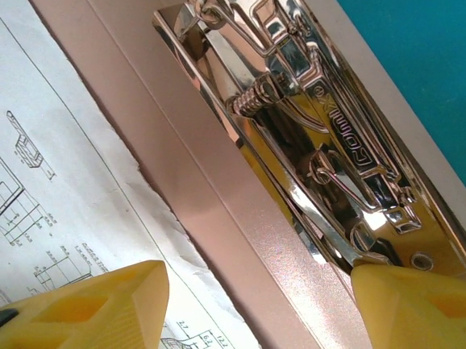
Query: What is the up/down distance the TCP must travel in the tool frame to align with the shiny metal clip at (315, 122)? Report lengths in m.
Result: up: 0.046
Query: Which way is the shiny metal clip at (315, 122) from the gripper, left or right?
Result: right
